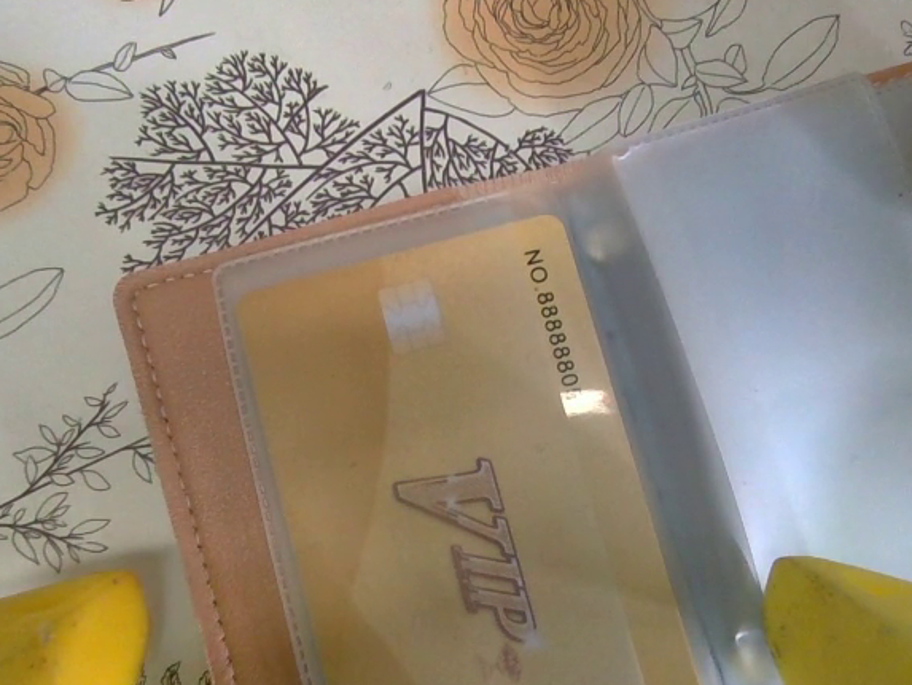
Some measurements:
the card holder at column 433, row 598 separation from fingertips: 0.3 cm
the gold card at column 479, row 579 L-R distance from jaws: right by 0.4 cm
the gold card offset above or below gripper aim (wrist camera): up by 0.3 cm
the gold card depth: 9.2 cm
